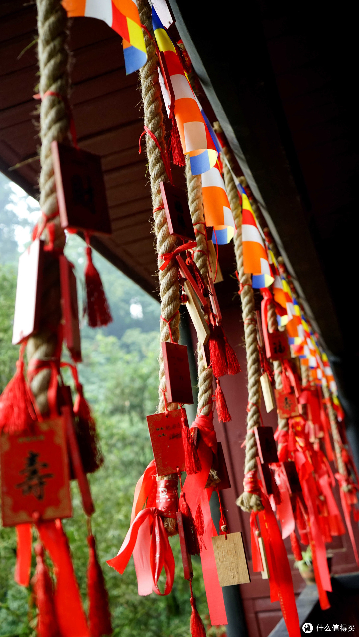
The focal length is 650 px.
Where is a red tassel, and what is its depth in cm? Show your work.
Position in the image: (86, 434)
Endpoints: (77, 384), (93, 472)
Size in pixels = sqrt((93 - 77)**2 + (472 - 384)**2) = 89 px
Real size ~ 9.5 cm
Distance = focal length * real size / size in pixels = 650 * 9.5 / 89 = 69.4 cm
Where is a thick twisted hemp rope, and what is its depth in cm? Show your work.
Position in the image: (251, 345)
Endpoints: (226, 148), (256, 510)
Size in pixels = sqrt((256 - 226)**2 + (510 - 148)**2) = 363 px
Real size ~ 79.6 cm
Distance = focal length * real size / size in pixels = 650 * 79.6 / 363 = 142.5 cm
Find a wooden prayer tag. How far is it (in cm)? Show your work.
Position in the image: (70, 307)
Endpoints: (62, 254), (75, 361)
Size in pixels = sqrt((75 - 62)**2 + (361 - 254)**2) = 108 px
Real size ~ 11.5 cm
Distance = focal length * real size / size in pixels = 650 * 11.5 / 108 = 69.2 cm
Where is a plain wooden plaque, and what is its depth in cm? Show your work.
Position in the image: (231, 559)
Endpoints: (227, 533), (235, 583)
Size in pixels = sqrt((235 - 227)**2 + (583 - 533)**2) = 51 px
Real size ~ 8.0 cm
Distance = focal length * real size / size in pixels = 650 * 8.0 / 51 = 102.0 cm
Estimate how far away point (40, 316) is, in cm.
68.9
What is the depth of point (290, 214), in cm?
165.4
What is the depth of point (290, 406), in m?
1.678
